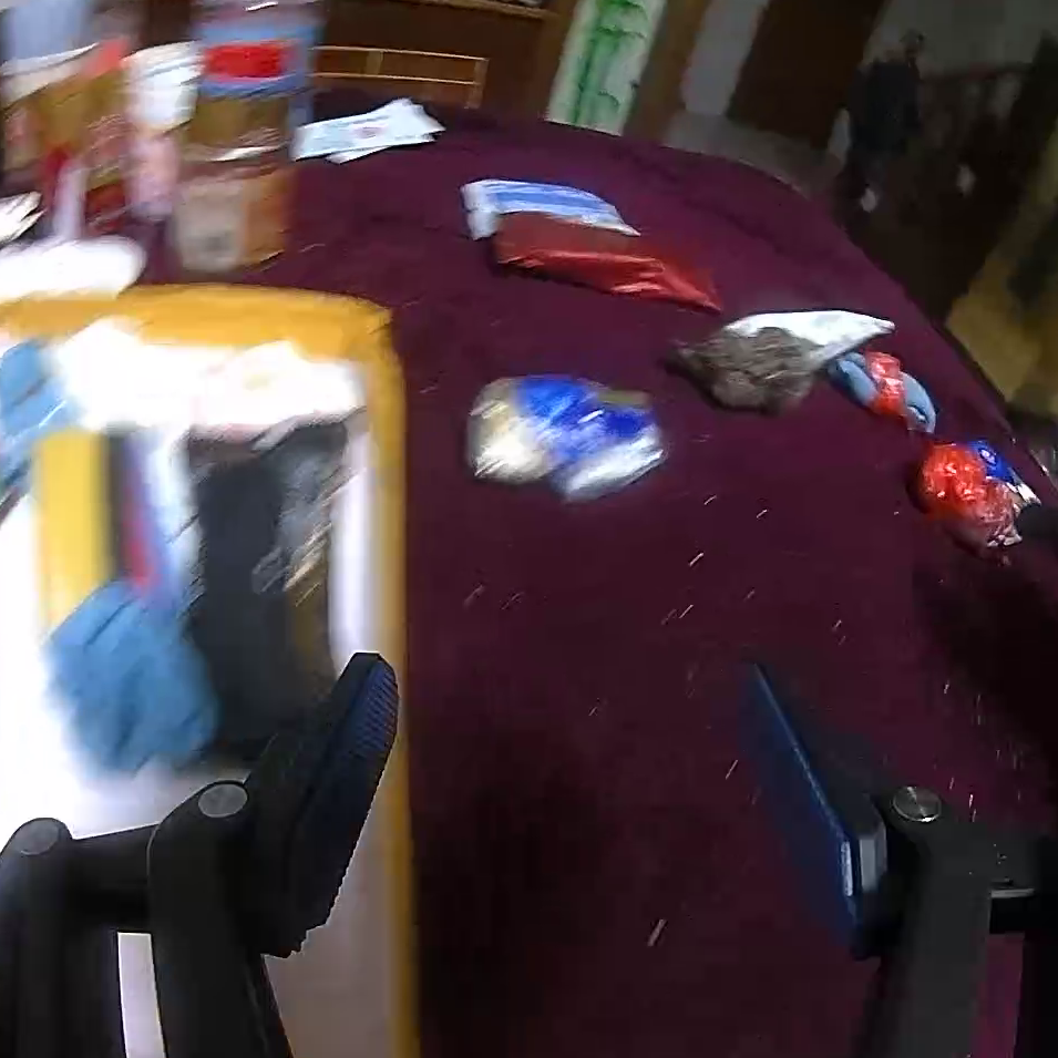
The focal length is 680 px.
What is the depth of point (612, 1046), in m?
0.153
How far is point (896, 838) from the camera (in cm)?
7.0
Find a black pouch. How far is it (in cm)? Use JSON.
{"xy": [258, 543], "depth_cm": 20.4}
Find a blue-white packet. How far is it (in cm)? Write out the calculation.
Location: (567, 438)
Opposite edges: (469, 413), (662, 460)
Apparent size = sqrt((662 - 469)**2 + (460 - 413)**2) = 199 px
Real size ~ 9.5 cm
Distance = focal length * real size / apparent size = 680 * 9.5 / 199 = 32.5 cm
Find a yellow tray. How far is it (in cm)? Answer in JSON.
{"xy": [390, 522], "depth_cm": 22.3}
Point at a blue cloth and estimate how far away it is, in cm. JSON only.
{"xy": [126, 675], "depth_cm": 16.7}
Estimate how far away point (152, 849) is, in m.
0.063
